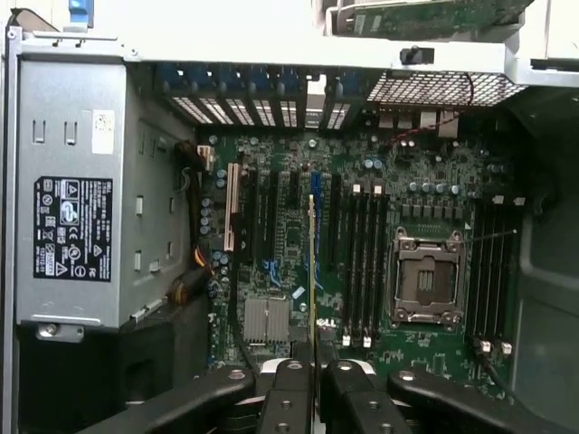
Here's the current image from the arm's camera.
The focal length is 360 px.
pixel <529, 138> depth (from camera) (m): 0.347
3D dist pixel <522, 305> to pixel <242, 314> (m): 0.278
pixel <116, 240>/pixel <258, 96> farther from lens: pixel <258, 96>
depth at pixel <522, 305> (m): 0.347
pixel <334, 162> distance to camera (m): 0.357
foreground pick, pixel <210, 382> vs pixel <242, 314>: pixel <210, 382>
